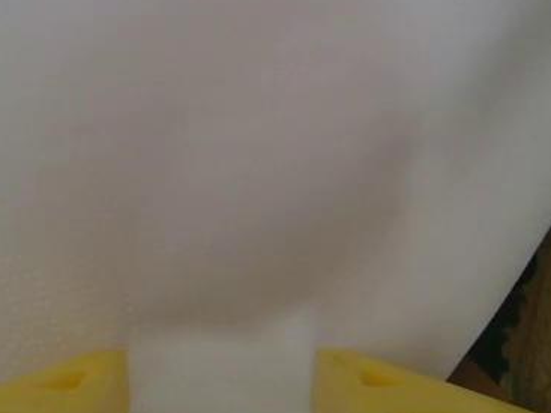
**Question:** Find the distance between pixel 116,319 and the camera.
**Answer:** 8.4 centimetres

**Question:** How far away from the viewer does pixel 433,72 sit?
**Answer:** 8.1 centimetres

**Question:** Any idea how far pixel 395,383 is from pixel 326,347?
**Answer:** 1.5 centimetres

**Question:** Pixel 395,383 closer than 4 centimetres to the lens? (yes/no)
**Answer:** No

**Question:** How far is pixel 433,72 from pixel 413,247?
**Answer:** 2.5 centimetres

